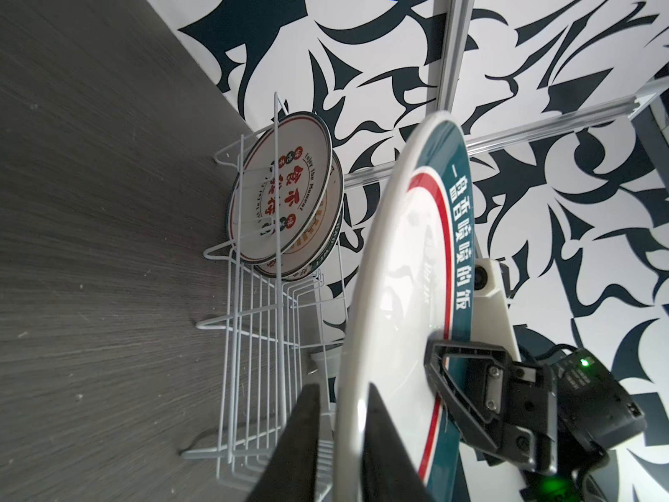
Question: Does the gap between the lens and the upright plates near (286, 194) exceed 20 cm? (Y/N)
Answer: Y

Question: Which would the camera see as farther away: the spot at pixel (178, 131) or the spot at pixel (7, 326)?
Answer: the spot at pixel (178, 131)

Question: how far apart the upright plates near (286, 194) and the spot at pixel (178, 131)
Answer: 15.4 cm

